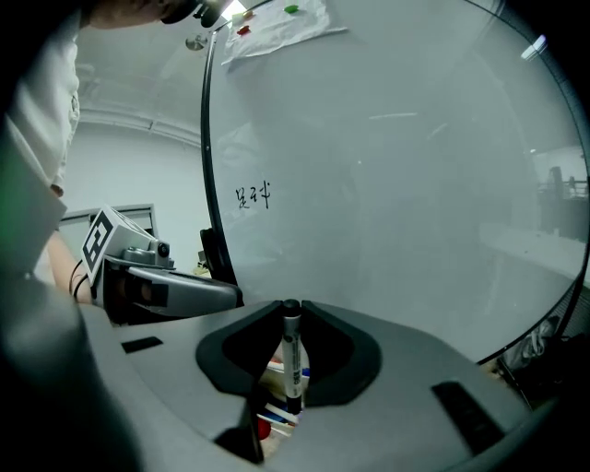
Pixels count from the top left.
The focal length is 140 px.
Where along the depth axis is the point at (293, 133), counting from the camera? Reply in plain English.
The scene depth at the point at (293, 133) is 0.125 metres.
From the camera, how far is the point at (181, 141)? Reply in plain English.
From the lens, the point at (181, 141) is about 1.679 metres away.
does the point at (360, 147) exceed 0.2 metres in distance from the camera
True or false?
false
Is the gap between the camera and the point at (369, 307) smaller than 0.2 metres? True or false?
true
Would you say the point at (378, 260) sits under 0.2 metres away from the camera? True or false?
true
